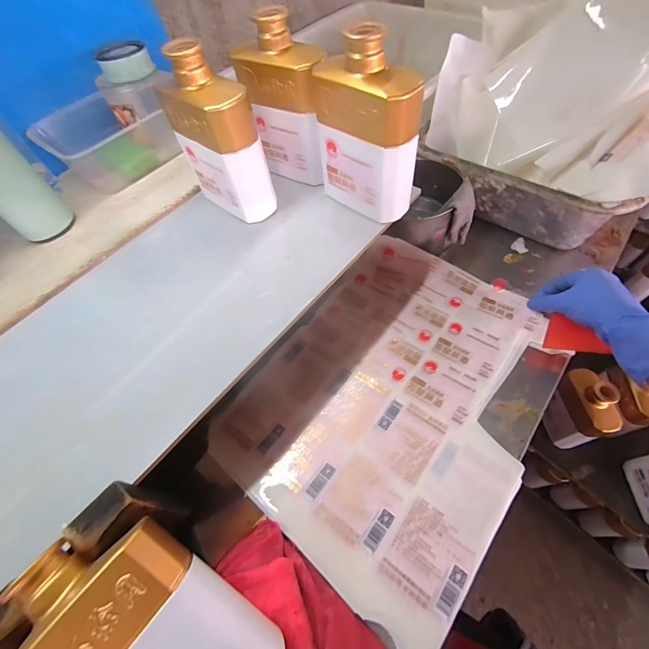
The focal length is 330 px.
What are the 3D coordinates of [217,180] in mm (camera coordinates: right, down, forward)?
(-123, -166, 386)

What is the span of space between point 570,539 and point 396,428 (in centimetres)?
77.3

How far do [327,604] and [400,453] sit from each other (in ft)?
0.492

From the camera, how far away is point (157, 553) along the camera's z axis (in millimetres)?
221

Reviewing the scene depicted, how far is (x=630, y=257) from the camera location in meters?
1.053

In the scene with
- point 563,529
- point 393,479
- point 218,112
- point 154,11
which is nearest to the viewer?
point 218,112

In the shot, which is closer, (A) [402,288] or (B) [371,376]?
(B) [371,376]

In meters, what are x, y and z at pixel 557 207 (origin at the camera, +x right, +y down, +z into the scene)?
(0.301, -0.152, 0.432)

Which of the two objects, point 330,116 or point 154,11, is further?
point 154,11

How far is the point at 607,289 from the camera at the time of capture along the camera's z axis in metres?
0.345

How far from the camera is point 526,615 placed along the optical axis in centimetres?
74.9

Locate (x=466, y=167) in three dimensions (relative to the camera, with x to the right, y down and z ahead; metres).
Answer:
(0.196, -0.216, 0.461)

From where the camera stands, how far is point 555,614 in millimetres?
750

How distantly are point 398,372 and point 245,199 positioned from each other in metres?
0.274

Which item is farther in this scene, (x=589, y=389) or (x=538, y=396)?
(x=589, y=389)

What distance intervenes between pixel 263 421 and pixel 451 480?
216 mm

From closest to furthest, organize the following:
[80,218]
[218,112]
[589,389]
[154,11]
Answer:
1. [218,112]
2. [80,218]
3. [154,11]
4. [589,389]

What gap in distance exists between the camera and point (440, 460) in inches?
13.94

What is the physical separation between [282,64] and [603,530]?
0.994m

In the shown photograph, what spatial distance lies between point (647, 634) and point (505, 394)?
0.836 meters

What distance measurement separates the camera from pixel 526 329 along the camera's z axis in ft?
1.386

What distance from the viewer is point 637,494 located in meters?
0.599

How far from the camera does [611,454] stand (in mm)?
636
